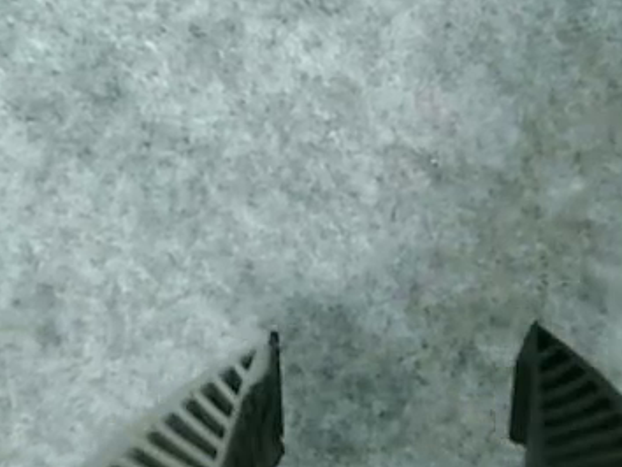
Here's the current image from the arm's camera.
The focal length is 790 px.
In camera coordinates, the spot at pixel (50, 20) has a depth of 138 millimetres.
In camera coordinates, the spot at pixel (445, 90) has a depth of 149 millimetres.
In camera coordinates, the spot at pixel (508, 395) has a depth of 151 millimetres.
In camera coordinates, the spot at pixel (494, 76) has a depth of 150 millimetres.
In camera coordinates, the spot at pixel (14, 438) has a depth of 138 millimetres.
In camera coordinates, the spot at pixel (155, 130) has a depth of 141 millimetres.
